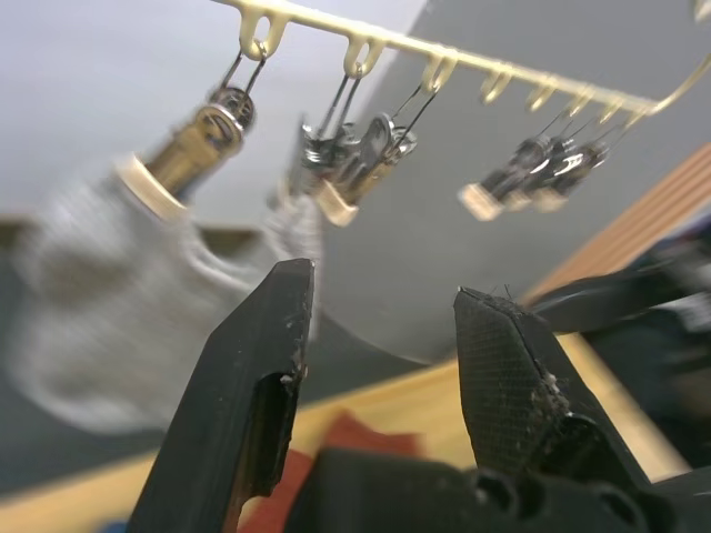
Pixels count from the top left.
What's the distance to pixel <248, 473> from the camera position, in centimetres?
6.1
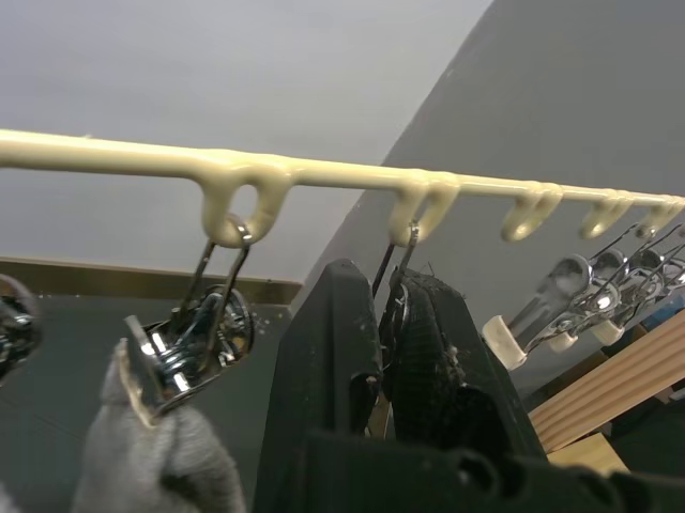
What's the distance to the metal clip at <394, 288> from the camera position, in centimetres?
9.3
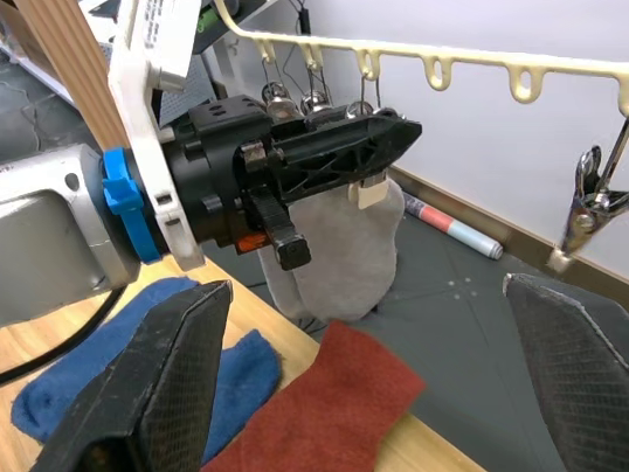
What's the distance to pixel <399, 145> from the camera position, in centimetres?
20.3
